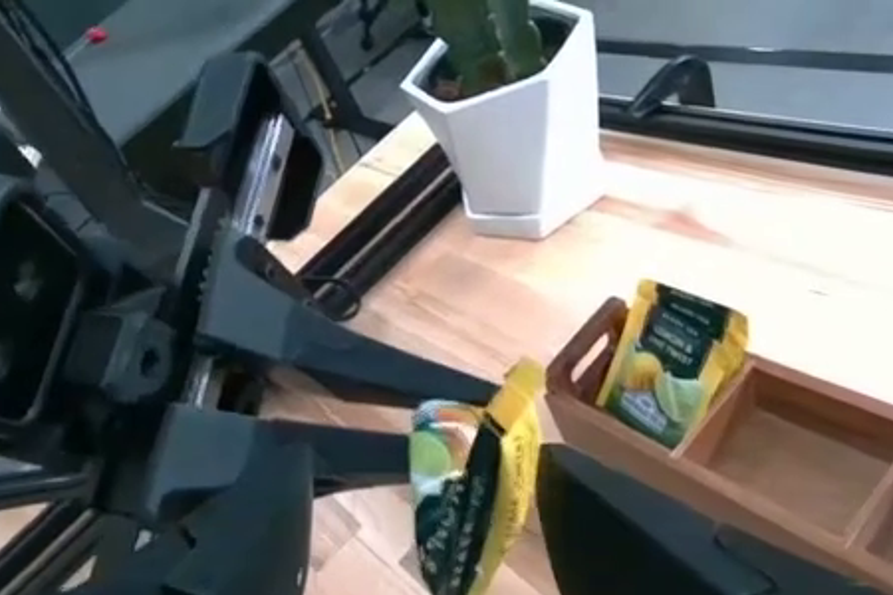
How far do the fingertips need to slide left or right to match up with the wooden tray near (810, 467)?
0.216 m to the right
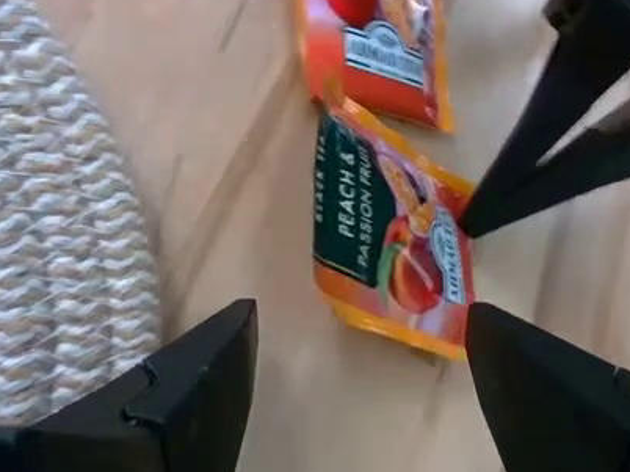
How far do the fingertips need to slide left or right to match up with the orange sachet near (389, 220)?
0.007 m to the right
